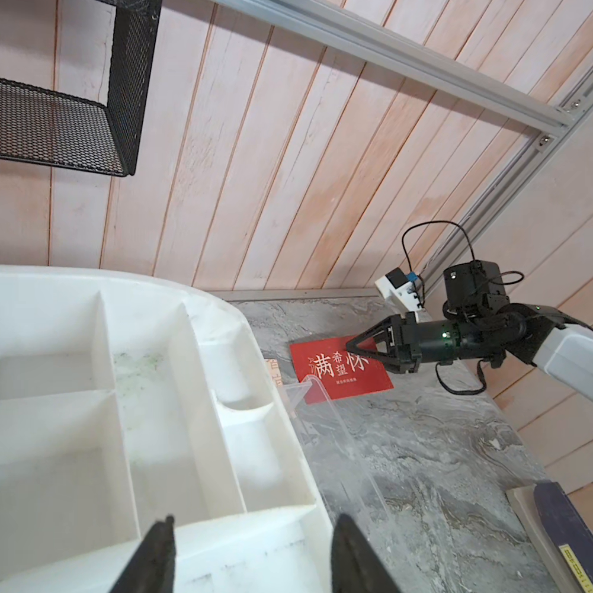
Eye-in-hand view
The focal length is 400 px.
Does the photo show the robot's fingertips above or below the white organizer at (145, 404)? In the photo, the robot's fingertips are below the white organizer at (145, 404).
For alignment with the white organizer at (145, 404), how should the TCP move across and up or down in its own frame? The sideways and vertical offset from the gripper's axis to the white organizer at (145, 404) is 64 mm left and 68 mm down.
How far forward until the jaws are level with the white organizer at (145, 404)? Only counting the approach direction, the white organizer at (145, 404) is forward of the fingertip plane by 126 mm.
